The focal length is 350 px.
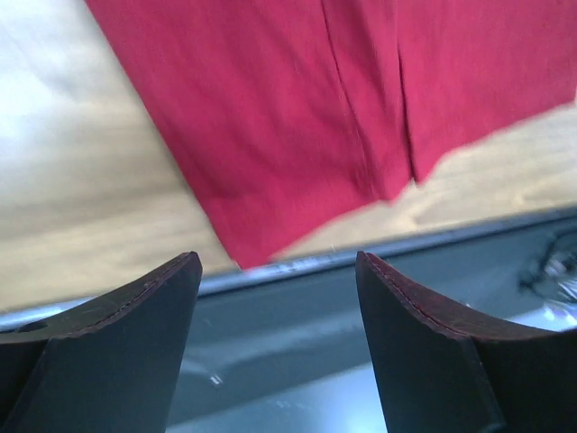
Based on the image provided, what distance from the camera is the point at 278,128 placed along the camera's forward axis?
0.171 m

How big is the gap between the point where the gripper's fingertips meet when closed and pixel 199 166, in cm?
6.0

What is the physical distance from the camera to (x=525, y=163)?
264 mm

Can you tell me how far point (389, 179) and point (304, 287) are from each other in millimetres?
96

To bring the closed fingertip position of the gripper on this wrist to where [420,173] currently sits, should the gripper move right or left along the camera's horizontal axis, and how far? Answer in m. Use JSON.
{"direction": "right", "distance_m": 0.080}

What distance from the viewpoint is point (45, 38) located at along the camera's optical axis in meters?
0.126

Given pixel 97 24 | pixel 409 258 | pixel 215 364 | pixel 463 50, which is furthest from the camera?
pixel 409 258

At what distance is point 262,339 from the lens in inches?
10.08

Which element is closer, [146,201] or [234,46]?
[234,46]

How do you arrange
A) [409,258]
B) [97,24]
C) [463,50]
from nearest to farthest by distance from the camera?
[97,24]
[463,50]
[409,258]

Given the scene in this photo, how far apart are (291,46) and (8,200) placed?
5.46 inches

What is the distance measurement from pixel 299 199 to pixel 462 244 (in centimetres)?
16.7

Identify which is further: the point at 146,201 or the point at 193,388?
the point at 193,388

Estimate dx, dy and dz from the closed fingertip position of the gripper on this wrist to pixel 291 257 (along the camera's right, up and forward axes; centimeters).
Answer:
(0.6, -0.7, 7.9)

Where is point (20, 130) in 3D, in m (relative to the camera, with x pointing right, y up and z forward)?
(-0.107, 0.036, 0.138)

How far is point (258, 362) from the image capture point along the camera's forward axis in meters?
0.267

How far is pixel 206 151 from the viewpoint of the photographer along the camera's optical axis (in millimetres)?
164

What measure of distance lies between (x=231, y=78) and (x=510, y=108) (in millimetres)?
176

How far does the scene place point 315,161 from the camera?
188 mm

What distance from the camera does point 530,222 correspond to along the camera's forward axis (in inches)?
12.24

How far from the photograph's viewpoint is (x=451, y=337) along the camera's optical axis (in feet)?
0.214

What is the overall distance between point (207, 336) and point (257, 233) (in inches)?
3.38

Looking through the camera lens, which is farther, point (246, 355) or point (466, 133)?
point (246, 355)

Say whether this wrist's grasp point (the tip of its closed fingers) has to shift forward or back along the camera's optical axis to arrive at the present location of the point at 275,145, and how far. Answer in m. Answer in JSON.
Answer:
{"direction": "forward", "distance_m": 0.026}

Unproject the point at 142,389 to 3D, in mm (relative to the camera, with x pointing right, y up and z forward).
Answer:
(-41, -46, 96)

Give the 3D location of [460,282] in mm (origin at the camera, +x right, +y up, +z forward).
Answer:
(152, -55, 314)

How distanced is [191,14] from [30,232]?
0.120 meters
